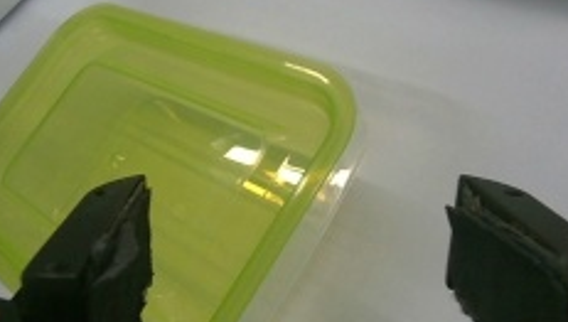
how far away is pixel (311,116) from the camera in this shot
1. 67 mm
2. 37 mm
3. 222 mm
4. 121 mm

3. 222 mm

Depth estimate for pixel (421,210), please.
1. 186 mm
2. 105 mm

1. 186 mm

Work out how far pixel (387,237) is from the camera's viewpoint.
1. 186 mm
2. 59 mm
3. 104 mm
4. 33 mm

1. 186 mm

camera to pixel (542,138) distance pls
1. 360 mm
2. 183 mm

2. 183 mm

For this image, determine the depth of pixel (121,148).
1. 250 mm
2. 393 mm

1. 250 mm

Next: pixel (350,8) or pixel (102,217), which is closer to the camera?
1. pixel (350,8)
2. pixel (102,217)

2. pixel (102,217)

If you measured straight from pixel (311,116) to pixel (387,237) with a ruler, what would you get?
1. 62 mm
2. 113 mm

1. 62 mm

